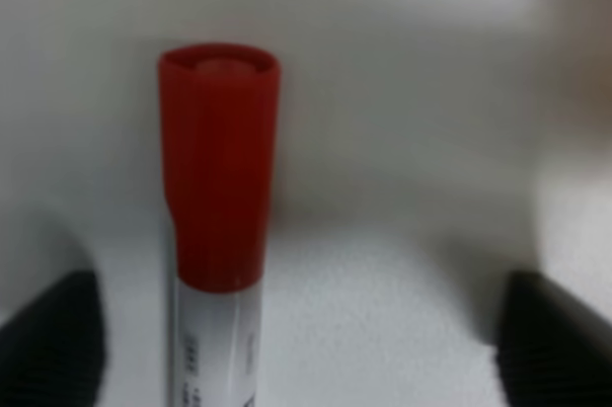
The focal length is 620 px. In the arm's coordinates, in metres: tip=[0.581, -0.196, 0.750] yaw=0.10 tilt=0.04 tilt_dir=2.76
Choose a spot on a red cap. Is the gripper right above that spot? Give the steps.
Red cap: at (219, 88)
Where the gripper would land: (302, 318)
Error right in the image ≈ -0.012 m
Error up in the image ≈ 0.051 m
Image right, in the arm's axes = (cos(yaw), sin(yaw)) = (cos(0.10), sin(0.10)) = (0.995, 0.100)
Image up, in the arm's axes = (-sin(yaw), cos(yaw)) = (-0.100, 0.995)
Move = error right * image right + error up * image up = -0.012 * (0.995, 0.100) + 0.051 * (-0.100, 0.995) = (-0.017, 0.050) m
Goal = tip + move = (0.581, -0.196) + (-0.017, 0.050) = (0.564, -0.146) m
Distance to move = sqrt((-0.017)^2 + 0.050^2) = 0.053 m
Lined up (within 0.02 m)? 0.053 >= 0.02, so no
